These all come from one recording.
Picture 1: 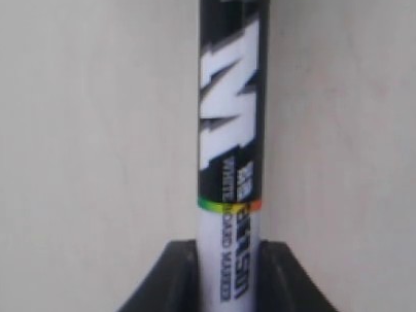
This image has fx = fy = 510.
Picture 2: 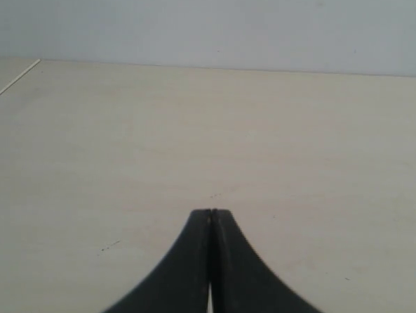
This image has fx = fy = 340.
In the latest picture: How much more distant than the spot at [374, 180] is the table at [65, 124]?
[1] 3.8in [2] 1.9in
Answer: 1
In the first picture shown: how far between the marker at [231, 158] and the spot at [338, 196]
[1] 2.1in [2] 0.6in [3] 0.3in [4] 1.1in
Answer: 1
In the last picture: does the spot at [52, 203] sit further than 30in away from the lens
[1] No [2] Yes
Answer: 1
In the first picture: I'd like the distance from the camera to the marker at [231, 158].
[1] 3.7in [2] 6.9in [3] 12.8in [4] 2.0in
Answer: 1
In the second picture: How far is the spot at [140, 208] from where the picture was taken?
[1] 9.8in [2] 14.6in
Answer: 2
